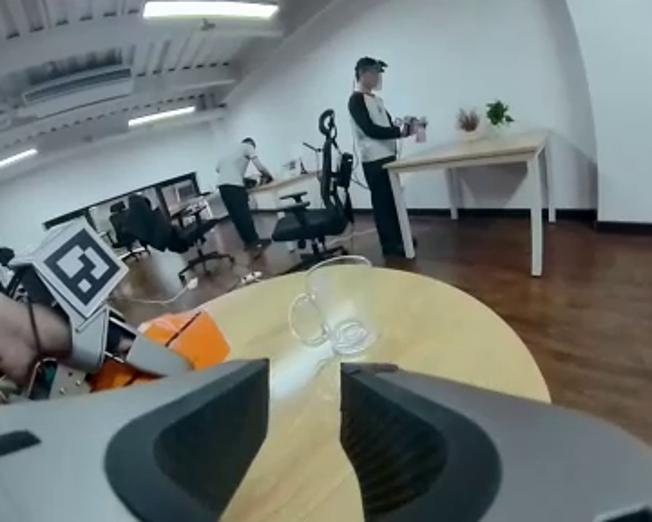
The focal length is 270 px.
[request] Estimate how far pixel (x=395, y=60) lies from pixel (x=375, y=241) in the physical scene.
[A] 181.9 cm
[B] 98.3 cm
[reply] [A] 181.9 cm
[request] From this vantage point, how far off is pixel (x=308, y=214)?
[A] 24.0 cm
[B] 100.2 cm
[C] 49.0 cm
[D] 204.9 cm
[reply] [D] 204.9 cm
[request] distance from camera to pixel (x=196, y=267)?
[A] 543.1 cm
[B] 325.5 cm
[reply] [B] 325.5 cm
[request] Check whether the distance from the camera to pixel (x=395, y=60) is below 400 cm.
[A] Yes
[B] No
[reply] [A] Yes
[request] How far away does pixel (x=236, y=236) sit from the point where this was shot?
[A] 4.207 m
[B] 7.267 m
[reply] [A] 4.207 m
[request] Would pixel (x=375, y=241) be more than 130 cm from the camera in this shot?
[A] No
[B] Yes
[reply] [B] Yes
